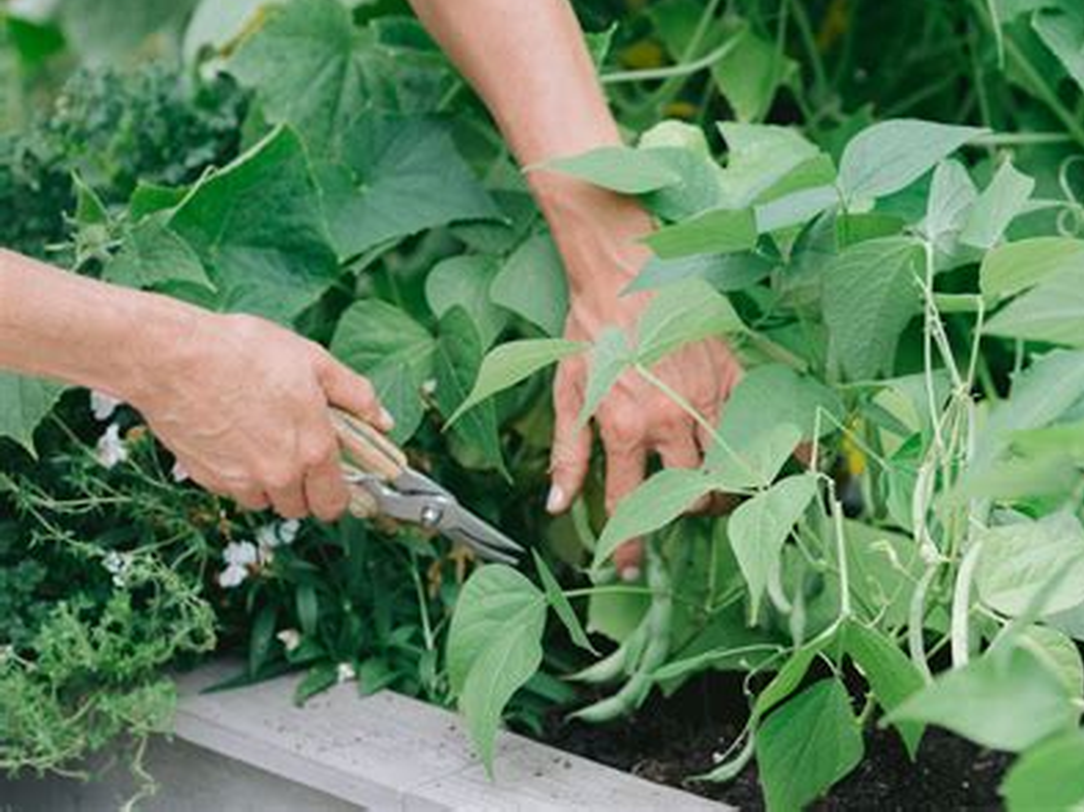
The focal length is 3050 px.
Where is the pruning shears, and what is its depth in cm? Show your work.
Location: (408, 491)
Endpoints: (331, 419), (515, 562)
Span in the image = √((515 - 331)² + (562 - 419)²) = 233 px
Physical span ≈ 14.6 cm
Depth = focal length · physical span / span in the image = 3050 · 14.6 / 233 = 191.1 cm
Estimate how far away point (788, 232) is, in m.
1.875
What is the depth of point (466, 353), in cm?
198.8
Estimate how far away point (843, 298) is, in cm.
181.4
